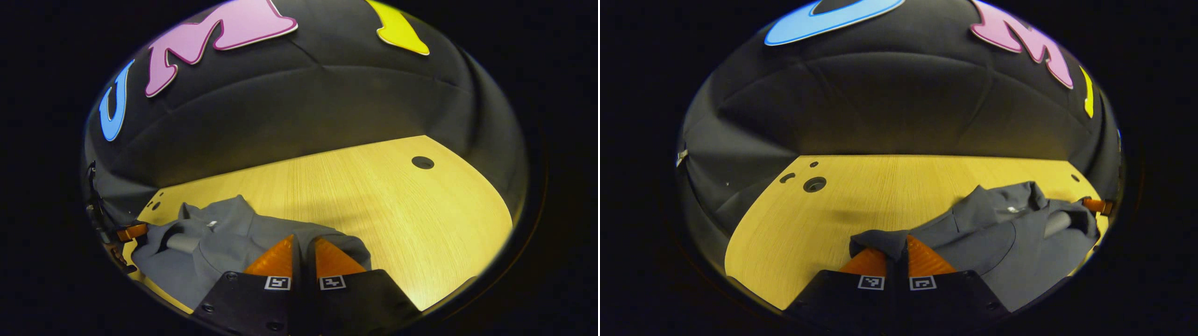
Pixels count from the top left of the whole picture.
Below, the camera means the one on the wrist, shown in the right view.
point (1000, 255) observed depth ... 5 in
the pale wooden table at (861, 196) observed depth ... 10 in
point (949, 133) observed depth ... 12 in
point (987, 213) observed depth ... 7 in
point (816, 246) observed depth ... 7 in
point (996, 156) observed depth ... 14 in
